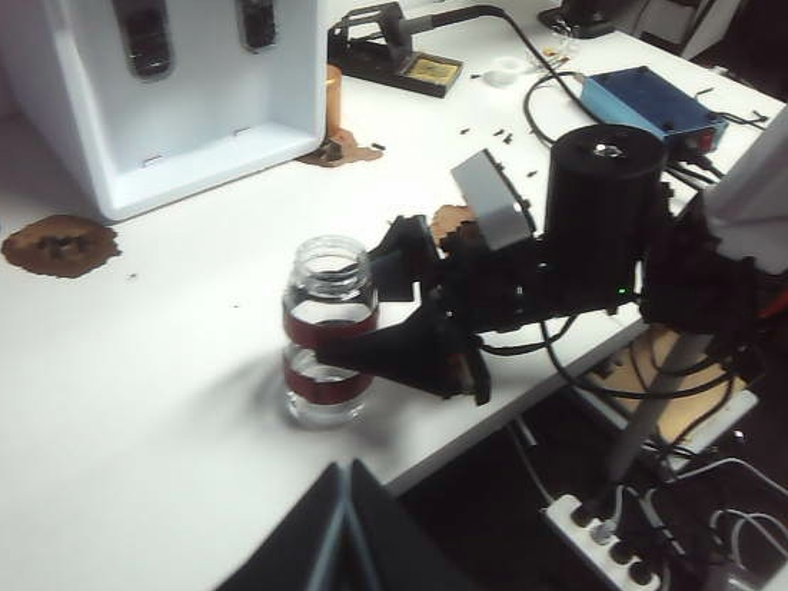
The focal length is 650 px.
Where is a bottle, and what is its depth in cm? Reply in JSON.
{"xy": [328, 298], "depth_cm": 38.9}
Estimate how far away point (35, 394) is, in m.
0.489
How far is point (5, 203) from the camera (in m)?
0.643
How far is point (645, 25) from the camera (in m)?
2.393
